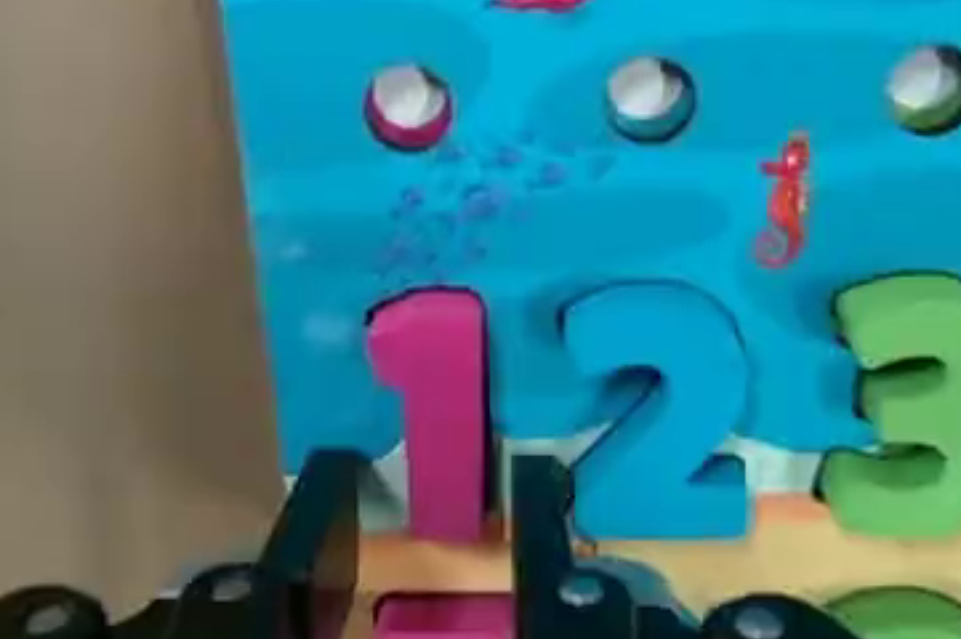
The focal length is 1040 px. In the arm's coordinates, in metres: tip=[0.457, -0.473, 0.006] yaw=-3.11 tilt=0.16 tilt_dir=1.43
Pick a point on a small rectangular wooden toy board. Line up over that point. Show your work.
Small rectangular wooden toy board: at (757, 187)
Spot straight below the gripper: (440, 506)
Gap right in the picture: about 0.045 m
Gap up in the picture: about 0.051 m
Picture right, in the arm's axes = (cos(yaw), sin(yaw)) = (cos(-3.11), sin(-3.11)) = (-1.000, -0.032)
Picture up, in the arm's axes = (-sin(yaw), cos(yaw)) = (0.032, -1.000)
Move = gap right * picture right + gap up * picture up = 0.045 * (-1.000, -0.032) + 0.051 * (0.032, -1.000) = (-0.043, -0.052) m
Goal = tip + move = (0.457, -0.473) + (-0.043, -0.052) = (0.414, -0.525) m
Distance to move = sqrt((-0.043)^2 + (-0.052)^2) = 0.067 m
Lined up before the move (within 0.02 m)? 0.067 >= 0.02, so no
